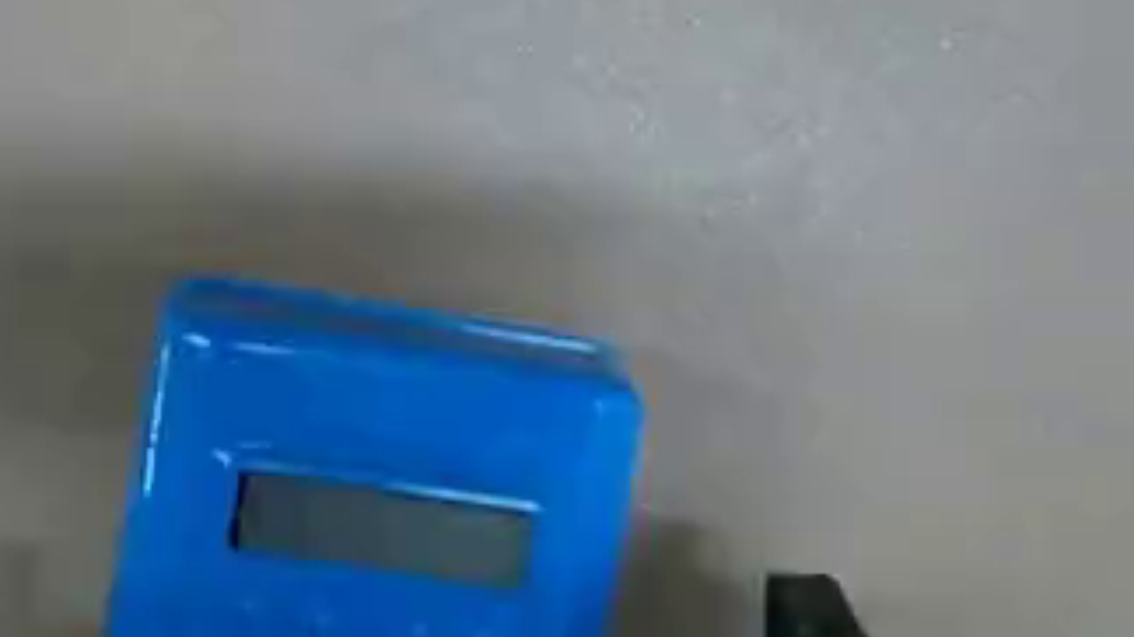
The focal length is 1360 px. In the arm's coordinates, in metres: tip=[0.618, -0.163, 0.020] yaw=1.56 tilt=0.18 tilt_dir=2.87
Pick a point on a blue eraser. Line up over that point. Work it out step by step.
Blue eraser: pixel (358, 589)
Where the gripper would land: (392, 592)
Gap right in the image ≈ -0.003 m
Gap up in the image ≈ 0.005 m
Image right, in the arm's axes = (cos(yaw), sin(yaw)) = (cos(1.56), sin(1.56)) = (0.011, 1.000)
Image up, in the arm's axes = (-sin(yaw), cos(yaw)) = (-1.000, 0.011)
Move = gap right * image right + gap up * image up = -0.003 * (0.011, 1.000) + 0.005 * (-1.000, 0.011) = (-0.005, -0.003) m
Target = tip + move = (0.618, -0.163) + (-0.005, -0.003) = (0.613, -0.166) m
Distance to move = sqrt((-0.005)^2 + (-0.003)^2) = 0.006 m
Already lined up (within 0.02 m)? 0.006 < 0.02, so yes
